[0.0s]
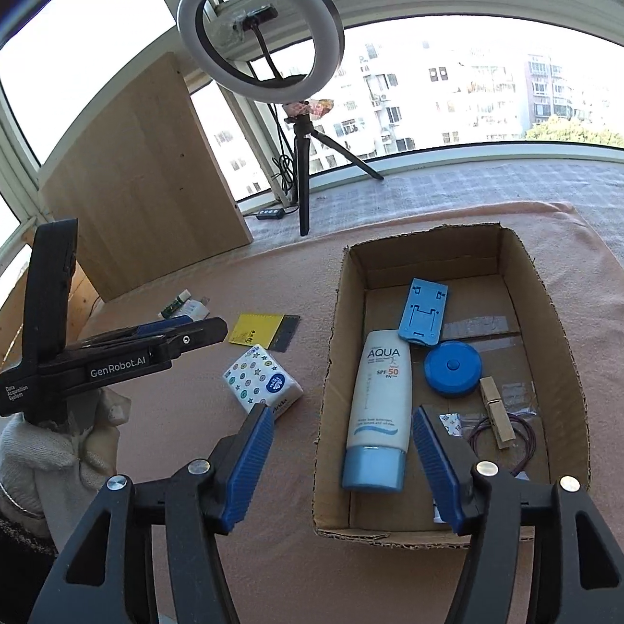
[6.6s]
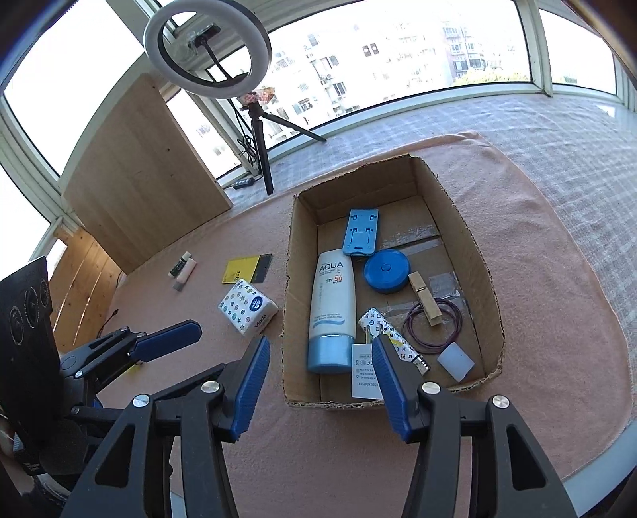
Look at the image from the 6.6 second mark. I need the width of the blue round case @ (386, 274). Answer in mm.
~50 mm

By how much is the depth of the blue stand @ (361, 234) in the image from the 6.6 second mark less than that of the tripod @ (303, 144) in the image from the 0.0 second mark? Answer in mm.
107 mm

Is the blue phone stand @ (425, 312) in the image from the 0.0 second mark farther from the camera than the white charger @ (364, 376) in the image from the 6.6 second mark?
Yes

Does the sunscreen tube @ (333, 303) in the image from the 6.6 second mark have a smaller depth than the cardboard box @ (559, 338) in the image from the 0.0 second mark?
No

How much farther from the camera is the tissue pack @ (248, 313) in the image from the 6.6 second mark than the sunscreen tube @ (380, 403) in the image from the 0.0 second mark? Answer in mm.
73 mm

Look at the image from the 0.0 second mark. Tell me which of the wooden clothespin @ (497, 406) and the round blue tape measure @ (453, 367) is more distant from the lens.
The round blue tape measure

